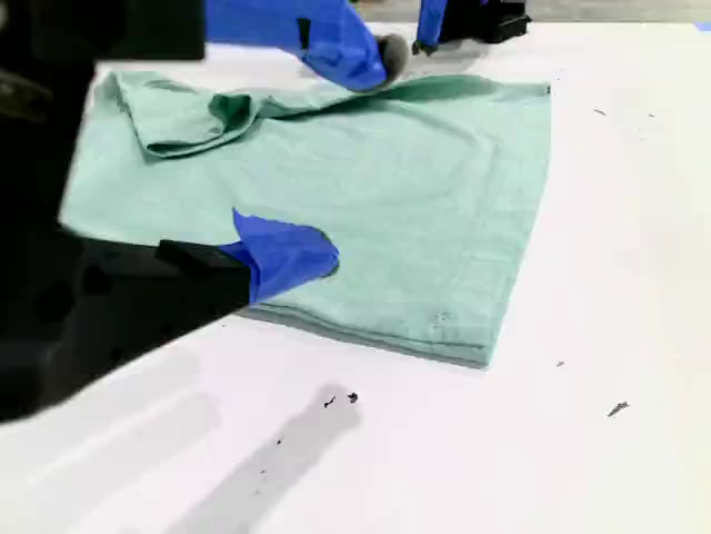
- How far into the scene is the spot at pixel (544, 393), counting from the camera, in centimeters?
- 14.0 cm
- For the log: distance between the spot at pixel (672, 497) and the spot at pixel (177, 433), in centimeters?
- 12.6 cm
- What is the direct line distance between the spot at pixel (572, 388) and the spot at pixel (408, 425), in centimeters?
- 5.0 cm
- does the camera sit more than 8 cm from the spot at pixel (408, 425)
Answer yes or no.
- Yes
